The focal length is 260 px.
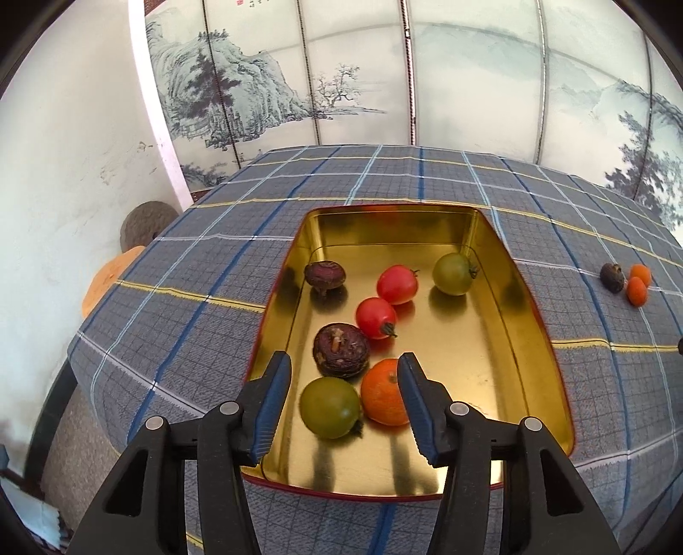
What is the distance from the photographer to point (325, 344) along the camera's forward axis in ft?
0.550

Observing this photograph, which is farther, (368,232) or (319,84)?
(319,84)

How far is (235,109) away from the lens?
3.357ft

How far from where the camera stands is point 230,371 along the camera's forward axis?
18.5 cm

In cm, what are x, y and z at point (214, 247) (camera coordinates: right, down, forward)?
(-17.0, -5.5, 31.6)

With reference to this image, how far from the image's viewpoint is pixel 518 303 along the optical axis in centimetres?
15.8

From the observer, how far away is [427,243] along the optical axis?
263mm

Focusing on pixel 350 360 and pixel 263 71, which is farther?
pixel 263 71

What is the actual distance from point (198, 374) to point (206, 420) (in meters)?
0.141

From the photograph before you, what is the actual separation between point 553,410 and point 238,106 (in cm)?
148.6

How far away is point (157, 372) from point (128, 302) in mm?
150

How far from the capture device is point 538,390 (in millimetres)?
121

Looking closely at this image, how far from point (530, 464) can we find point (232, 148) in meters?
1.554

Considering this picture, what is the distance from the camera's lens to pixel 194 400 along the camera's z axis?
0.541 ft

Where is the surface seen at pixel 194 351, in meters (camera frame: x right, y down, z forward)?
(-0.130, 0.055, 0.200)

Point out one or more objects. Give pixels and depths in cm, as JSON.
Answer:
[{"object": "green tomato", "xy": [329, 407], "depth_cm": 12.9}, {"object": "orange tangerine", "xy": [383, 398], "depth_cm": 13.1}, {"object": "dark wrinkled fruit", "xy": [341, 349], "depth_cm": 16.3}, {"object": "grey checked cloth", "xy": [192, 308], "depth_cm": 23.9}, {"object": "gold tin", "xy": [550, 363], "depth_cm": 11.1}]

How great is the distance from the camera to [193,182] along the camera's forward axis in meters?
1.415
